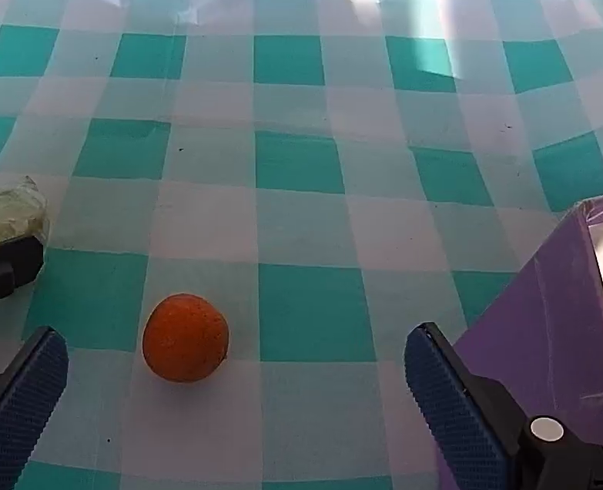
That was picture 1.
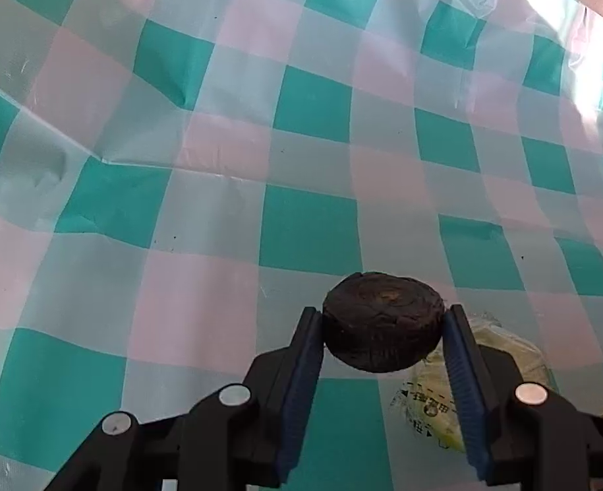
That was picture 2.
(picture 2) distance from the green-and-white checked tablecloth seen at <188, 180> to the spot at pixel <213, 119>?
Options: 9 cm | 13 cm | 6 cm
6 cm
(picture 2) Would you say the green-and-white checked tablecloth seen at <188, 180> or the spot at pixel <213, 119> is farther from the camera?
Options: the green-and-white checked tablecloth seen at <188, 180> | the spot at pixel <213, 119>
the spot at pixel <213, 119>
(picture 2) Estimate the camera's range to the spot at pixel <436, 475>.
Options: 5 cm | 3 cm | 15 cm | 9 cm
15 cm
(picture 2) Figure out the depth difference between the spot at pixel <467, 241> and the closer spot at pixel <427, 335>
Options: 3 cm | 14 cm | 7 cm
14 cm
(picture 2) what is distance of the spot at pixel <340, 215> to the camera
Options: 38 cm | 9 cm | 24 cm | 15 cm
24 cm
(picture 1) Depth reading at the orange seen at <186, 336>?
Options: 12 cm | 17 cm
17 cm
